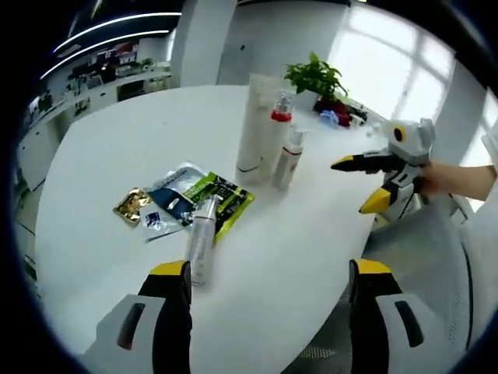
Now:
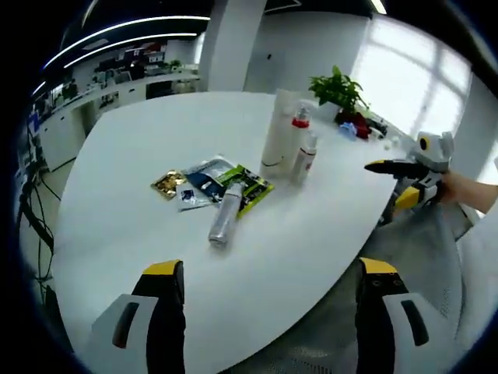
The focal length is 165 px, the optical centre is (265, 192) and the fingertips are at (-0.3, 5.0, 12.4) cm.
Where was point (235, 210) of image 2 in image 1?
[209, 236]
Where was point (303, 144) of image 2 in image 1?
[285, 142]
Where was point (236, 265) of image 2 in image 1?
[218, 299]
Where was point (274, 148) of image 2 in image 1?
[250, 149]
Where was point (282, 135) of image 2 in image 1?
[259, 132]
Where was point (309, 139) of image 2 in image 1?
[293, 135]
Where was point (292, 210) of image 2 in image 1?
[276, 223]
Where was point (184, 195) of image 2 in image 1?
[149, 220]
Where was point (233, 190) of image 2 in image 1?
[204, 211]
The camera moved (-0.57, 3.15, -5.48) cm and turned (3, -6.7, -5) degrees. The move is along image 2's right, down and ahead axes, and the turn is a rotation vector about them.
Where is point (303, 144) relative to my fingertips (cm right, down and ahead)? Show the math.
Match in image 1: (285, 142)
Lens distortion: small
Without the rotation = (285, 142) rotated by (-3, 6.7, 5) degrees = (308, 153)
Disparity in y = 153 − 144 = 9 px, too small to triangulate
Estimated depth ≈ 31.1 cm
Right of the camera ≈ 7.4 cm
Down from the camera ≈ -9.4 cm
From the fingertips = (right, down, depth) − fingertips = (7.4, -9.4, 31.1) − (-0.3, 5.0, 12.4) = (7.7, -14.4, 18.7) cm
Would the fingertips close on that exact spot? no
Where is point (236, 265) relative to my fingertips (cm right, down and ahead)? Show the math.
Match in image 1: (218, 299)
Lens distortion: too large to triangulate
Estimated depth ≈ 20.5 cm
Right of the camera ≈ -4.0 cm
Down from the camera ≈ 9.9 cm
From the fingertips = (right, down, depth) − fingertips = (-4.0, 9.9, 20.5) − (-0.3, 5.0, 12.4) = (-3.7, 4.9, 8.1) cm
Would the fingertips close on that exact spot? no
